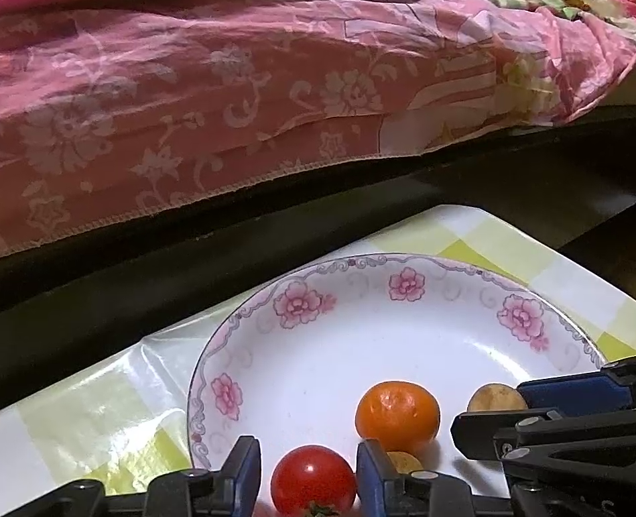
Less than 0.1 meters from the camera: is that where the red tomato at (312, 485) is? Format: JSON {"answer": false}
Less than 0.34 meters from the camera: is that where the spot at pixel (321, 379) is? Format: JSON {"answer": true}
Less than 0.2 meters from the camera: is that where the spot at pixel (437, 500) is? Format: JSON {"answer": true}
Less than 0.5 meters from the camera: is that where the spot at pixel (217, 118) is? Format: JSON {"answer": true}
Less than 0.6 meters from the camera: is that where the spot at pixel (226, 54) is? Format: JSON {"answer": true}
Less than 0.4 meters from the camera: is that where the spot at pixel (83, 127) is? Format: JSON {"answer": true}
